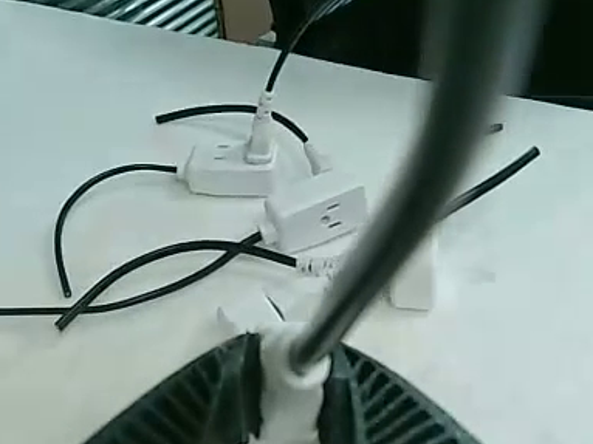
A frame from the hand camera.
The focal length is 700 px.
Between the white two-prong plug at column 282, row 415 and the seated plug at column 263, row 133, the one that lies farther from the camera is the seated plug.
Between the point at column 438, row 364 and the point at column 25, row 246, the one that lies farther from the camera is the point at column 25, row 246.
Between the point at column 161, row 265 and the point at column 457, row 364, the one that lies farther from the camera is the point at column 161, row 265.
